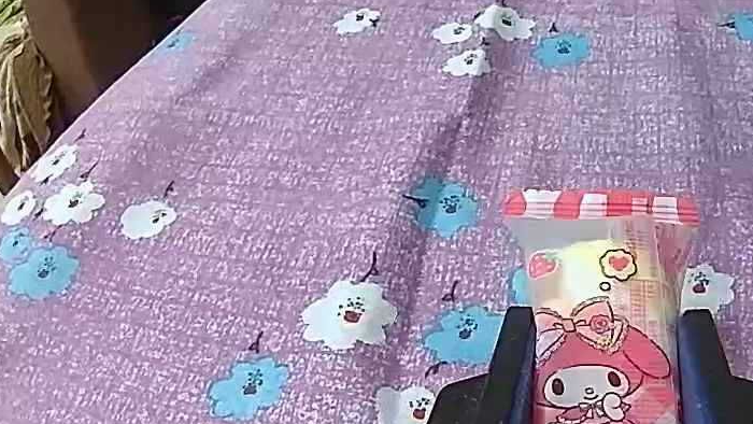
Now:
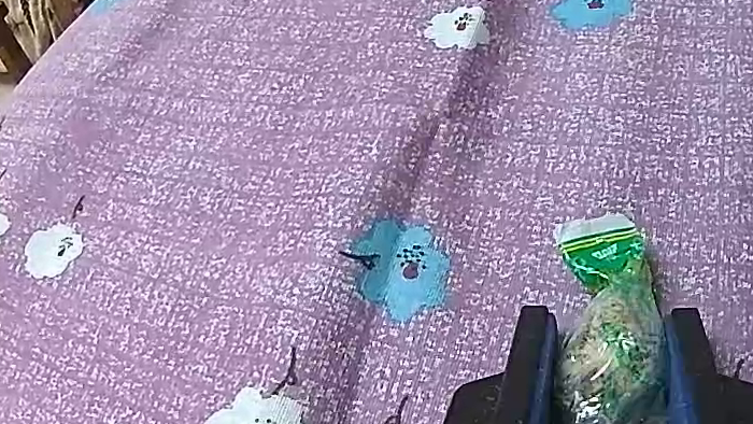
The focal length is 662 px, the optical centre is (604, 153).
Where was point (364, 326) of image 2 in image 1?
[421, 242]
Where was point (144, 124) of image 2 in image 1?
[222, 132]
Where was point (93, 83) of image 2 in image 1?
[172, 103]
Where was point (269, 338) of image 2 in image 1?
[353, 249]
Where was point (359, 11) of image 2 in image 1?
[390, 57]
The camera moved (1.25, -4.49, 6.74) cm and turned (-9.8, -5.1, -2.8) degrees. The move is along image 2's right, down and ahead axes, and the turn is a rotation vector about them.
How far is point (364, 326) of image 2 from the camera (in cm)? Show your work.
In image 1: (421, 242)
Lens distortion: too large to triangulate
Depth by eye ≈ 12.8 cm
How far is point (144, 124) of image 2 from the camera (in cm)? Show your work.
In image 1: (222, 132)
Lens distortion: too large to triangulate
Depth by eye ≈ 16.0 cm
